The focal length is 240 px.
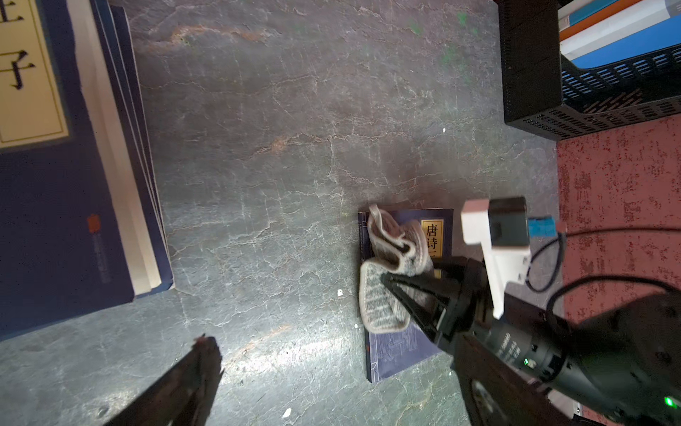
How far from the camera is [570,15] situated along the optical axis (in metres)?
0.406

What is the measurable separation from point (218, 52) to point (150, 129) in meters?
0.088

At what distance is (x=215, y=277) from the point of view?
0.678 feet

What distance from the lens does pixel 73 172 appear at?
0.370ft

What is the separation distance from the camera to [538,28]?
0.430 m

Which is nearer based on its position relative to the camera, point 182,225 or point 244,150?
point 182,225

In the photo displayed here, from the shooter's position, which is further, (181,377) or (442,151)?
(442,151)

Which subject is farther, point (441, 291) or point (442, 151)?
point (442, 151)

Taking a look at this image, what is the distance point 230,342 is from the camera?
0.689 ft

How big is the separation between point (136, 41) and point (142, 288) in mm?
183

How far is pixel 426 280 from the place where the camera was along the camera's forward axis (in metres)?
0.237

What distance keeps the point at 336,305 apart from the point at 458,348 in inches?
7.29

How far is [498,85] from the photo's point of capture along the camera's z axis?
47.5 cm

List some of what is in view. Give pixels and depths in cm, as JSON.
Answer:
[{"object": "cloth", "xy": [380, 308], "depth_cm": 27.9}, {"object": "book", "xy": [400, 353], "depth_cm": 29.4}]

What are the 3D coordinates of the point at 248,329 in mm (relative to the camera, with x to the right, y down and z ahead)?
(-81, 100, 218)

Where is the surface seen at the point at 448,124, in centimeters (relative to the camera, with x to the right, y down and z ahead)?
(17.9, -13.2, 38.5)

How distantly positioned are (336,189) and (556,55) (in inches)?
18.11

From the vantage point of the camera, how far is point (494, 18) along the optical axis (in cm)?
48.0
